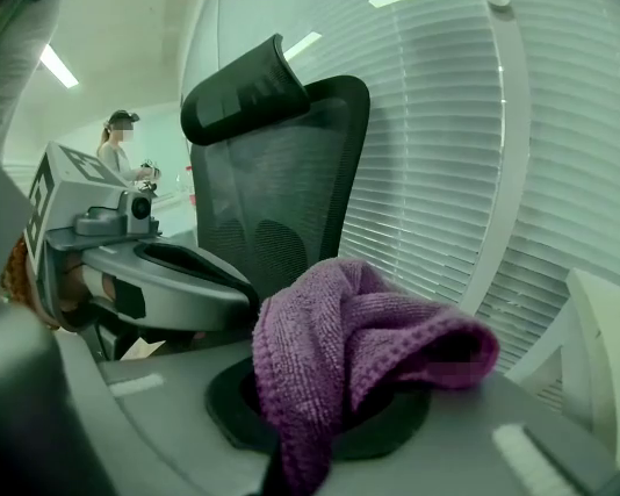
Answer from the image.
* **d(the headrest at column 243, row 96, the surface at column 224, row 230) (centimetres):** 31.7
* **the office chair at column 289, row 194 observed depth (centimetres):** 33.9
